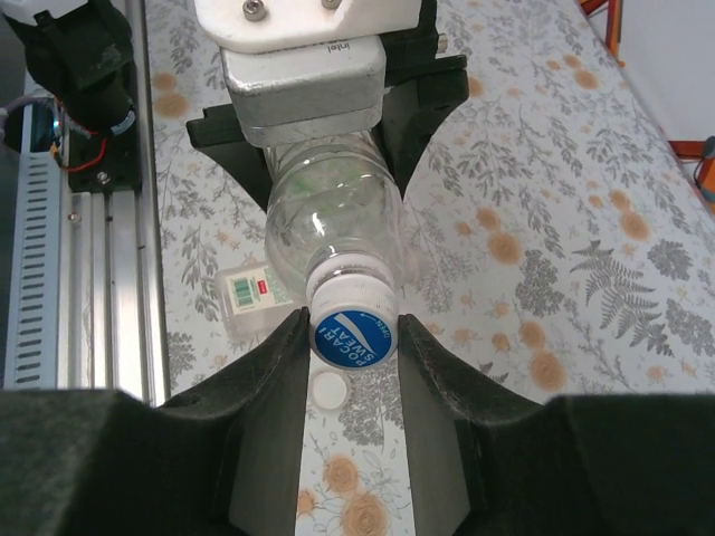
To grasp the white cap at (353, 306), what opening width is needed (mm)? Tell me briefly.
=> The white cap at (353, 306): about 28 mm.
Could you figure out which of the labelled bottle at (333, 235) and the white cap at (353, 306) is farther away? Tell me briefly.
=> That's the labelled bottle.
